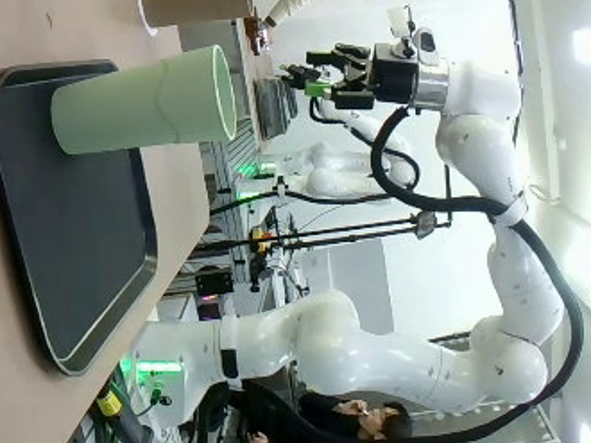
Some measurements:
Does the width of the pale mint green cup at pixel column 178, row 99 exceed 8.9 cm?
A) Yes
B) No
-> B) No
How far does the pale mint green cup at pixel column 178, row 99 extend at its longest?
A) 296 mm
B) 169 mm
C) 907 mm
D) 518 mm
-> B) 169 mm
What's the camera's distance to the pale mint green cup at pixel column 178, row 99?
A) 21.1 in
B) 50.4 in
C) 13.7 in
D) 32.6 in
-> A) 21.1 in
